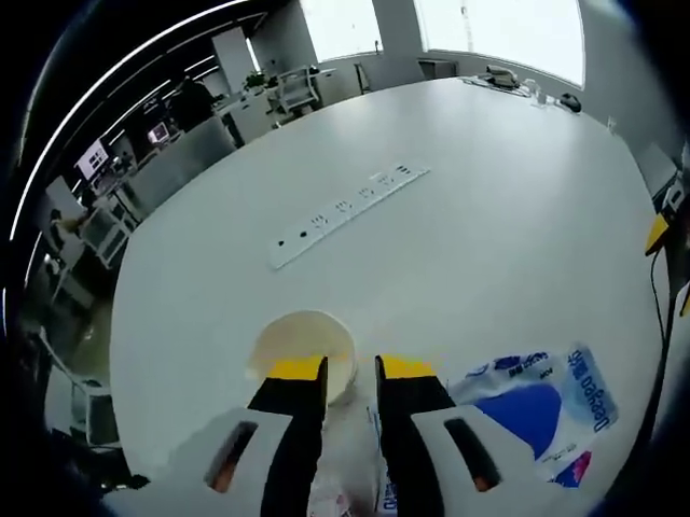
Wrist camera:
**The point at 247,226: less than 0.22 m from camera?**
No.

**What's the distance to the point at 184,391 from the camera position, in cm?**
18.5

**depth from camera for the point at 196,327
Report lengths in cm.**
24.1

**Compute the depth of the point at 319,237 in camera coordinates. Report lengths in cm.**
29.4

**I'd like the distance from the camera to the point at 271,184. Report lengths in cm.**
41.5

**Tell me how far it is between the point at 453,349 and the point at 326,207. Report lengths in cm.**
25.4

